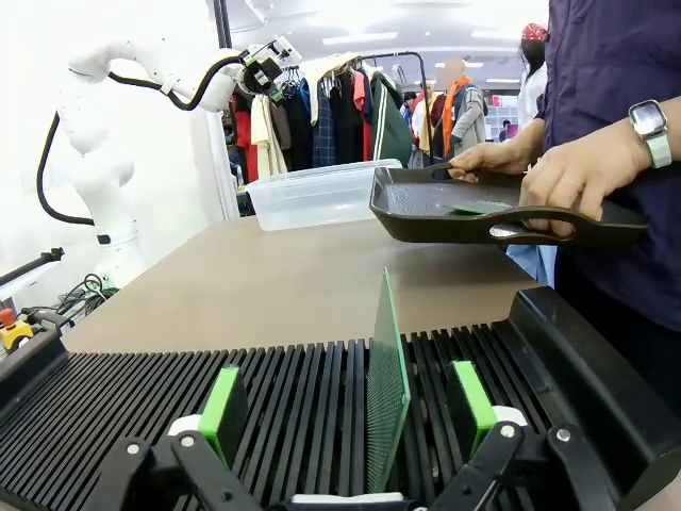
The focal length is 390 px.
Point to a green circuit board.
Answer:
[385, 389]

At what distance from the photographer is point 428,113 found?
3.656 m

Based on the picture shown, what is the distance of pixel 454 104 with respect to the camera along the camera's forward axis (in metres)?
3.108

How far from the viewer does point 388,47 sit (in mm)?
5439

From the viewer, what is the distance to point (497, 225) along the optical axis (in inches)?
13.09

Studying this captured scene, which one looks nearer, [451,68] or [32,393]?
[32,393]

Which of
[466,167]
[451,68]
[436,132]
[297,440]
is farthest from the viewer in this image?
[436,132]

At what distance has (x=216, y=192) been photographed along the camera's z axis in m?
2.067

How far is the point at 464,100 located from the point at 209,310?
319.4cm

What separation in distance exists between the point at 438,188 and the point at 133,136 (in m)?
1.834

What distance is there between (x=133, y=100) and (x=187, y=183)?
57.8 centimetres

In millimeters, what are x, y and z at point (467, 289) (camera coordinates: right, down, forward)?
(130, 26, 382)

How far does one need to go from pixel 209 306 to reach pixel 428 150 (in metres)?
3.690

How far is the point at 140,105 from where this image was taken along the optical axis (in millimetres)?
1748

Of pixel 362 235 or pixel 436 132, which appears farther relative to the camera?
pixel 436 132

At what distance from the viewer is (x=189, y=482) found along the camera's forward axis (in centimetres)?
8.4

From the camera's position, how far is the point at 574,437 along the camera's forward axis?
0.084 metres

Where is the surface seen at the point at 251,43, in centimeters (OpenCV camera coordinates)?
(-114.5, -282.3, 426.5)
